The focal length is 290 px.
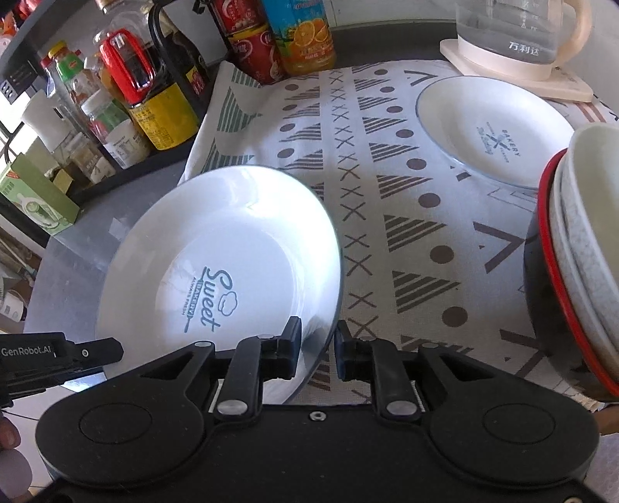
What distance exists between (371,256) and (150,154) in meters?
0.349

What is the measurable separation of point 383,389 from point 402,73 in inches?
14.95

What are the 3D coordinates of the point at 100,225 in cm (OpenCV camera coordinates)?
(-31.2, -4.4, 32.5)

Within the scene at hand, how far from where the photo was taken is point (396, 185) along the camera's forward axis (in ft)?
0.751

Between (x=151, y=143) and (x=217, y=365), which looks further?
(x=151, y=143)

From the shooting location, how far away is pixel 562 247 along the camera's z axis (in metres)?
0.090

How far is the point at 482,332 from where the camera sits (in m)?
0.162

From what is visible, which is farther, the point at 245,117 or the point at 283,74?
the point at 283,74

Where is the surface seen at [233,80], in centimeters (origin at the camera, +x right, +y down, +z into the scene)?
(-10.9, -22.8, 31.2)

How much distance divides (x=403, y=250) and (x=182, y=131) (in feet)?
0.927

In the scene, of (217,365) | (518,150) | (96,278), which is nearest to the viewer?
(217,365)

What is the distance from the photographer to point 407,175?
23.1cm

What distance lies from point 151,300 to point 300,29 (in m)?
0.360

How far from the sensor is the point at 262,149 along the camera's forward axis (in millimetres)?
292

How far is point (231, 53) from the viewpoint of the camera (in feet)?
1.111

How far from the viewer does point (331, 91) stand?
325 mm

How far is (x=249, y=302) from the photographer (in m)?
0.180

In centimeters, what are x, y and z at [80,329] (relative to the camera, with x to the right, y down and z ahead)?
(-28.4, 8.8, 24.9)

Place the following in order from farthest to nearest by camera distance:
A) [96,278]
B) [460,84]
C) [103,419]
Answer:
[96,278], [460,84], [103,419]

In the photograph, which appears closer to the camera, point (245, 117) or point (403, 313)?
point (403, 313)

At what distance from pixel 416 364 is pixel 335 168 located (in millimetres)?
207

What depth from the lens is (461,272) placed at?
0.602ft

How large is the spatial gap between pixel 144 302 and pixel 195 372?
0.511ft
